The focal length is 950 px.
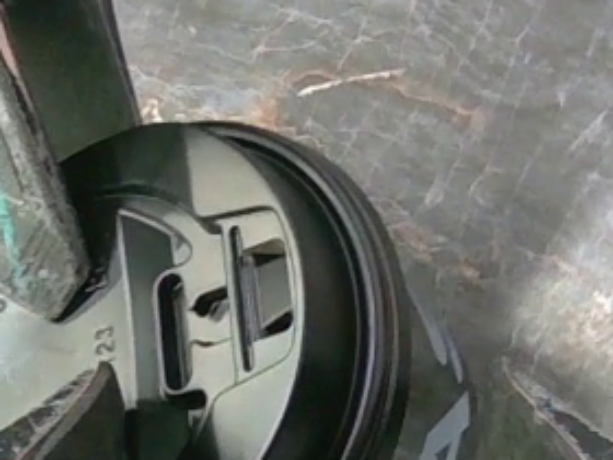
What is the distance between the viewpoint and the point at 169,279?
15.9cm

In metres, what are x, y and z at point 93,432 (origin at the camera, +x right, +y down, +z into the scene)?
(-0.028, 0.027, 0.124)

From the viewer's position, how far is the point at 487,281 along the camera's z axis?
0.789ft

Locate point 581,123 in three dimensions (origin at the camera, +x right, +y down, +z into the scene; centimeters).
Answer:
(7.0, -2.7, 24.3)

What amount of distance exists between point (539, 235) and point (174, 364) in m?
0.12

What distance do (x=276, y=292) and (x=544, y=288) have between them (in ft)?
0.35

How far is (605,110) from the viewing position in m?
0.24

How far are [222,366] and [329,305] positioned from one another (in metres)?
0.02

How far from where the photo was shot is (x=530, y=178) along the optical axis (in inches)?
9.61

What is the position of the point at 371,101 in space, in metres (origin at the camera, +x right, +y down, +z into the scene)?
(0.019, -0.037, 0.276)

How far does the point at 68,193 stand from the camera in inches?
6.40

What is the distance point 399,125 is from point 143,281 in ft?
0.42

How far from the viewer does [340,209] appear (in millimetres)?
158

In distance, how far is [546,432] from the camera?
0.359 feet

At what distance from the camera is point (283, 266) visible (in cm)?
14.8

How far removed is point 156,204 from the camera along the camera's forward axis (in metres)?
0.16

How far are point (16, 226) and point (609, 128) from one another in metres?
0.15
